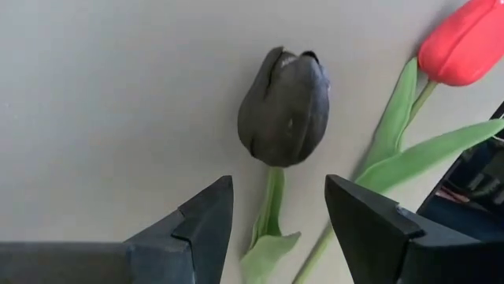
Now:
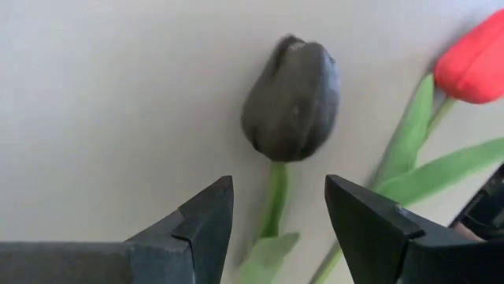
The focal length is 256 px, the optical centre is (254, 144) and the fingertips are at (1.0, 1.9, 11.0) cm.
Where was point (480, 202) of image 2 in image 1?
[458, 167]
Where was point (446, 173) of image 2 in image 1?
[428, 156]
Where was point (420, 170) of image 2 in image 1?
[406, 153]
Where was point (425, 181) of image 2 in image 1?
[411, 164]
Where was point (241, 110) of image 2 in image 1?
[237, 115]
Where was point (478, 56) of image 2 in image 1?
[458, 43]
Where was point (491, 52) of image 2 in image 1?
[469, 38]
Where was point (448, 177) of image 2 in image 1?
[430, 159]
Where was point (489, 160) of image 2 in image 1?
[466, 144]
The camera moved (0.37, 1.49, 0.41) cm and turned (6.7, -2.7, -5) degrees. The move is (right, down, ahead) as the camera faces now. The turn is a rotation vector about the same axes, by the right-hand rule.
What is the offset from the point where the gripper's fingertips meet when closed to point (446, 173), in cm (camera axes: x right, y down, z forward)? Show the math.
In image 1: (428, 156)
Lens distortion: small
With the camera's turn undone = (428, 156) rotated by (-6.7, 2.7, 5) degrees = (446, 204)
Parallax in y = 204 − 173 = 31 px
Pixels from centre = 204 − 144 = 60 px
Depth = (focal length × move down − pixels from centre × move ahead) ÷ parallax = (256 × 1.49 − 60 × 0.41) ÷ 31 = (381.44 − 24.6) ÷ 31 = 356.84 ÷ 31 = 11.5 cm
Right of the camera = (x − centre x) × depth ÷ focal length = (446 − 254) × 11.5 ÷ 256 = 8.6 cm
Down from the camera = (y − centre y) × depth ÷ focal length = (173 − 144) × 11.5 ÷ 256 = 1.3 cm
From the fingertips = (right, down, depth) − fingertips = (8.6, 1.3, 11.5) − (1.0, 1.9, 11.0) = (7.6, -0.6, 0.5) cm
If I closed now, would that point be between the fingertips? no
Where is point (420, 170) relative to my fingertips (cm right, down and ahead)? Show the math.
In image 1: (406, 153)
Lens distortion: small
With the camera's turn undone = (406, 153) rotated by (-6.7, 2.7, 5) degrees = (422, 198)
Parallax in y = 198 − 170 = 28 px
Pixels from centre = 198 − 144 = 54 px
Depth = (focal length × move down − pixels from centre × move ahead) ÷ parallax = (256 × 1.49 − 54 × 0.41) ÷ 28 = (381.44 − 22.14) ÷ 28 = 359.3 ÷ 28 = 12.8 cm
Right of the camera = (x − centre x) × depth ÷ focal length = (420 − 254) × 12.8 ÷ 256 = 8.3 cm
Down from the camera = (y − centre y) × depth ÷ focal length = (170 − 144) × 12.8 ÷ 256 = 1.3 cm
From the fingertips = (right, down, depth) − fingertips = (8.3, 1.3, 12.8) − (1.0, 1.9, 11.0) = (7.3, -0.6, 1.8) cm
If I closed now, would that point be between the fingertips? no
